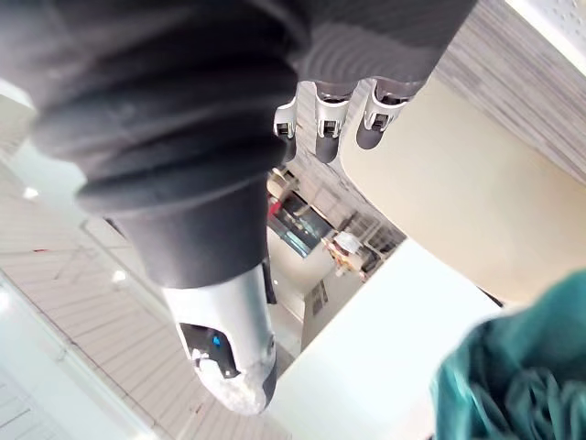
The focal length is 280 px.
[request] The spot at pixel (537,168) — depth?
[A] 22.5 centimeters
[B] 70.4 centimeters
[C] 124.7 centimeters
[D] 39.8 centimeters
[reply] [D] 39.8 centimeters
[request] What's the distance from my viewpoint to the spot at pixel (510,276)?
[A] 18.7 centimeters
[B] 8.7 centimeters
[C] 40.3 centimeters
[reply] [C] 40.3 centimeters
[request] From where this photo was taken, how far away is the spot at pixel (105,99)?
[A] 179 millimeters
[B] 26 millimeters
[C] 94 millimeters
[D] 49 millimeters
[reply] [D] 49 millimeters
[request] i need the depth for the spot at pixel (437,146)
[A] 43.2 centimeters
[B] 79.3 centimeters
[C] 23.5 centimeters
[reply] [A] 43.2 centimeters
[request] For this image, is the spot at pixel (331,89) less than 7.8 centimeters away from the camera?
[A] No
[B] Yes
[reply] [A] No
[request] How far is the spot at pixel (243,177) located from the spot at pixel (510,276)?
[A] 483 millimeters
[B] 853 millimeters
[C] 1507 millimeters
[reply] [A] 483 millimeters
